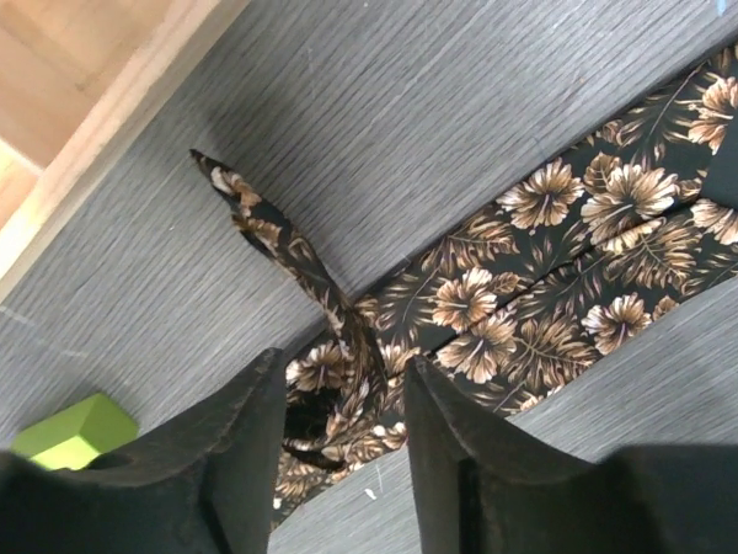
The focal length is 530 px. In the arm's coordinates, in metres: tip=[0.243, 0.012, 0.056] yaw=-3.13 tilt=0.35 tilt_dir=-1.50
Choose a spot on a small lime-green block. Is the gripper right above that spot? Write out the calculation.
Small lime-green block: at (90, 427)
Where the gripper would land: (346, 313)
Offset right in the picture: about -0.101 m
Offset up in the picture: about -0.055 m
Picture right, in the arm's axes = (cos(yaw), sin(yaw)) = (cos(-3.13), sin(-3.13)) = (-1.000, -0.012)
Picture up, in the arm's axes = (-sin(yaw), cos(yaw)) = (0.012, -1.000)
Move = offset right * picture right + offset up * picture up = -0.101 * (-1.000, -0.012) + (-0.055) * (0.012, -1.000) = (0.100, 0.056) m
Target = tip + move = (0.243, 0.012) + (0.100, 0.056) = (0.343, 0.068) m
Distance to move = sqrt(0.100^2 + 0.056^2) = 0.115 m
Lined up (within 0.02 m)? 0.115 >= 0.02, so no
